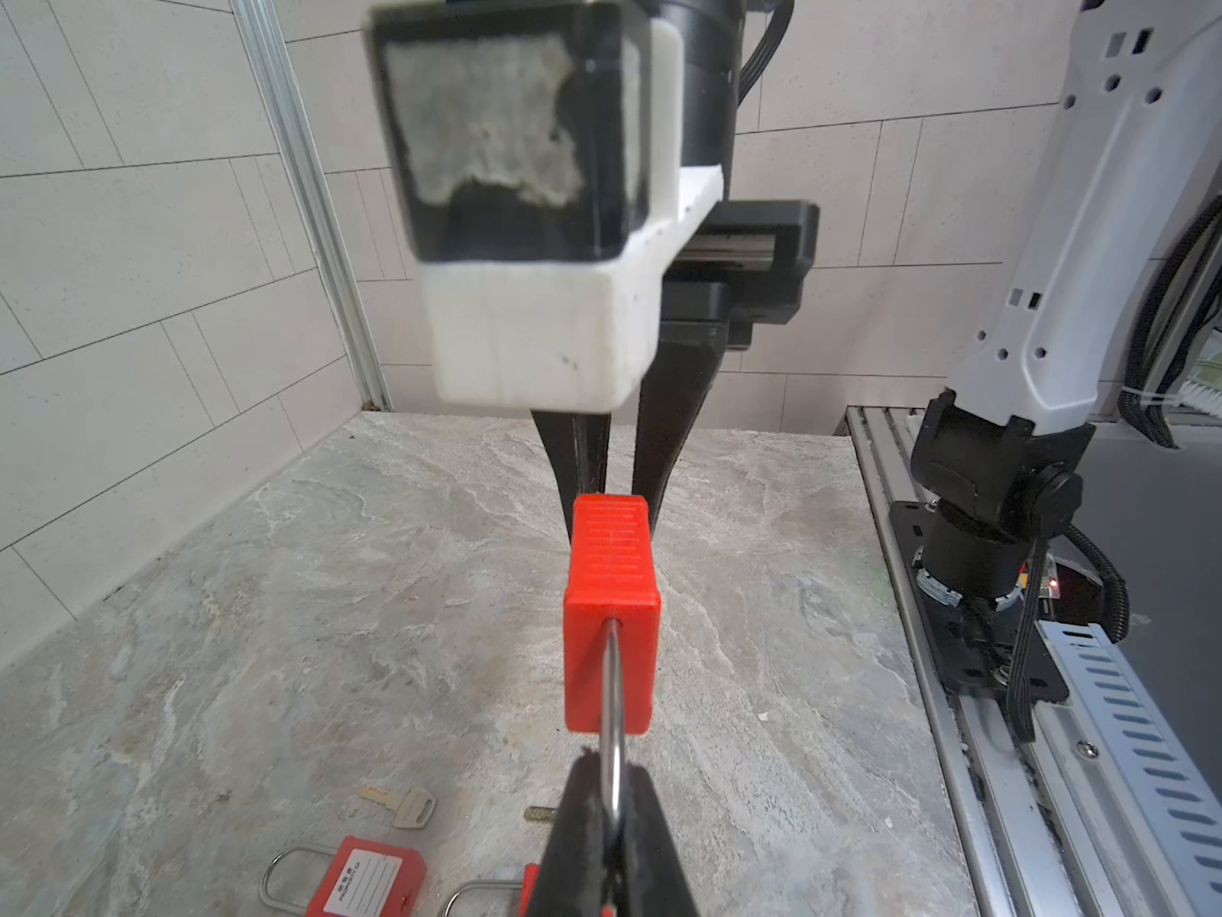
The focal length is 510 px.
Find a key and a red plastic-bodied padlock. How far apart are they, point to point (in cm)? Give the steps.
Key: at (412, 807), depth ≈ 31.5 cm
Red plastic-bodied padlock: at (610, 575), depth ≈ 11.4 cm
Gap in the image plane ≈ 20.2 cm
Depth gap = 31.5 - 11.4 = 20.1 cm
Straight-line distance = sqrt(gap in the image plane^2 + depth gap^2) = sqrt(20.2^2 + 20.1^2) = 28.5 cm
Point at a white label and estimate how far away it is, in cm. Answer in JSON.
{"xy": [360, 886], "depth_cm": 26.4}
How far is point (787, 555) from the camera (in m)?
0.467
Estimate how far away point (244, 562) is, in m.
0.529
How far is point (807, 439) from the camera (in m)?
0.628
